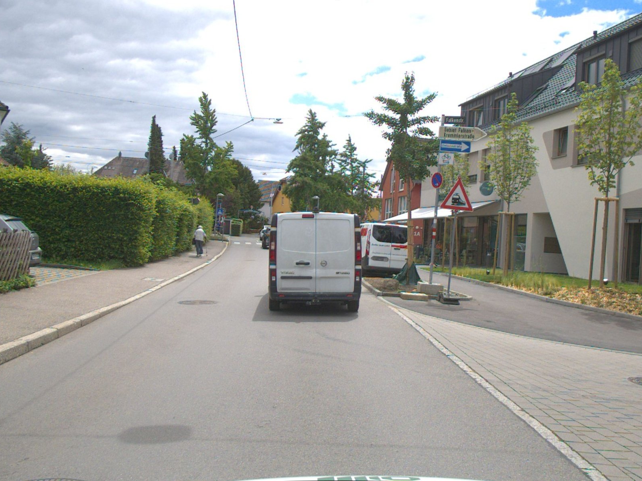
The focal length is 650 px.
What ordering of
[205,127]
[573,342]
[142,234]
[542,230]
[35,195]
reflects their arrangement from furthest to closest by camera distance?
[205,127]
[542,230]
[142,234]
[35,195]
[573,342]

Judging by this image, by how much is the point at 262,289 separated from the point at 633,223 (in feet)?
58.7

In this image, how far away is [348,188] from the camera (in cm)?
6462

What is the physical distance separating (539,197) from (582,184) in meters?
3.31

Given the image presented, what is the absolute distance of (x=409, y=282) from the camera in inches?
760

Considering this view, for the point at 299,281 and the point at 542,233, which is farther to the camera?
the point at 542,233

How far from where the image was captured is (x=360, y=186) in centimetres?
7561

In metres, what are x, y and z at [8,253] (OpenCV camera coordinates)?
(-6.09, 0.24, 12.78)

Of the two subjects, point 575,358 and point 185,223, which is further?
point 185,223

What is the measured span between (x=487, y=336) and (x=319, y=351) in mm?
3564

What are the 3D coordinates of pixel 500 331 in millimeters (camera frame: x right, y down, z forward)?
(3292, 1599, 11846)

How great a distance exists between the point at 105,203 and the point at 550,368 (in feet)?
53.0

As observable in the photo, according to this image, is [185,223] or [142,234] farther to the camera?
[185,223]

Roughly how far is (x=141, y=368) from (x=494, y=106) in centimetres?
3284

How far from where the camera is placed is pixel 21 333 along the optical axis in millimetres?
9117

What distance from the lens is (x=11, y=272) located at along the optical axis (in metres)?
13.1

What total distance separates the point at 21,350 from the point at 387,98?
14.1 metres

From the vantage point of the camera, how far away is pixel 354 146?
250 ft

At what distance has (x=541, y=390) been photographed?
6.88m

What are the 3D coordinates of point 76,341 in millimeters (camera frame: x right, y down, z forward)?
(-3555, 1396, 9487)

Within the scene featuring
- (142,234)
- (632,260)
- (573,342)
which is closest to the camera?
(573,342)

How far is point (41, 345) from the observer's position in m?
8.99

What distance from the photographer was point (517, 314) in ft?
46.9
